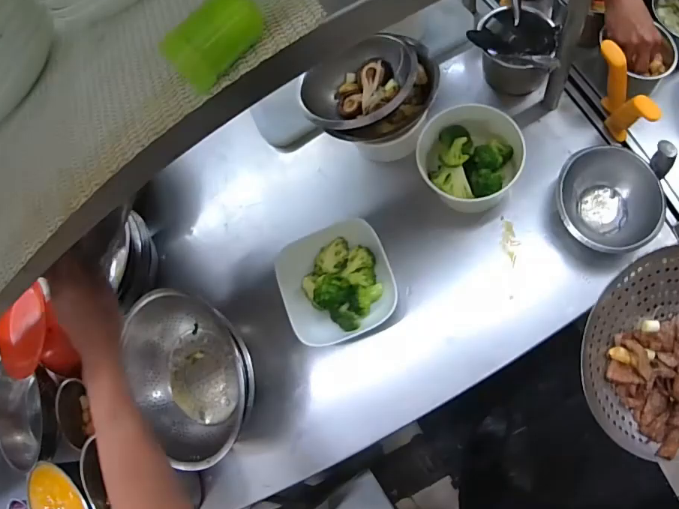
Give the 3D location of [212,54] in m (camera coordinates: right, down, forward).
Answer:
(-0.076, -0.109, 0.236)

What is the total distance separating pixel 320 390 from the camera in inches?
25.24

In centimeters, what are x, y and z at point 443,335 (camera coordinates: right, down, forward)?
(13.5, 10.8, 59.5)

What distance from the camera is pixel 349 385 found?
0.625 meters

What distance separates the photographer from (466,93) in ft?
2.135

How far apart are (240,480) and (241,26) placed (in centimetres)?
61.1

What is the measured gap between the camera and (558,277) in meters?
0.564

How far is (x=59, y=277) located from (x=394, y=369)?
433 millimetres

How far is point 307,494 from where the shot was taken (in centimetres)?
72.3

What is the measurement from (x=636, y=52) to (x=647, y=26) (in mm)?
42

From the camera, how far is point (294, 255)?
2.072ft

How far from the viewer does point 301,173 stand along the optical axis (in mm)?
706

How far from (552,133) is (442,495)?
115.6cm

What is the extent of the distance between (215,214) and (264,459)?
385mm

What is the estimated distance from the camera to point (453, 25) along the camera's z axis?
676 millimetres

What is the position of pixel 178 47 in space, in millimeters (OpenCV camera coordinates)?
(-95, -110, 228)

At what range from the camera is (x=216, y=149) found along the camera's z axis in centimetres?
75.5

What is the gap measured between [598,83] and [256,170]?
0.565 meters
